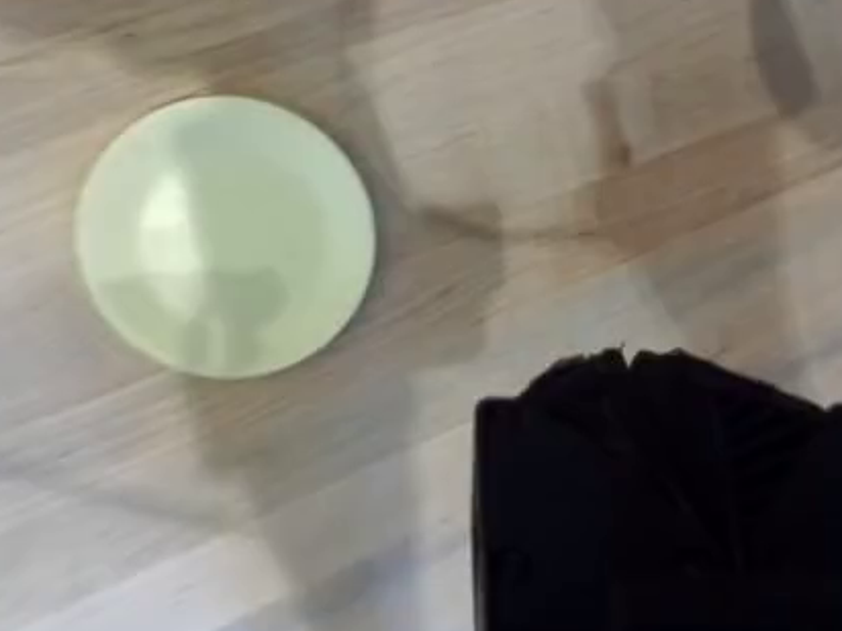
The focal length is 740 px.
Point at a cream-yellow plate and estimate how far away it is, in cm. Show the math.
Pixel: (225, 237)
Edge pixels: (76, 236), (375, 236)
Apparent size = 375 - 76 = 299 px
True size ≈ 11.6 cm
Depth = focal length · true size / apparent size = 740 · 11.6 / 299 = 28.7 cm
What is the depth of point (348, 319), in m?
0.335
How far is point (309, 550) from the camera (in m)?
0.358
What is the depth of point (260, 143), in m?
0.297
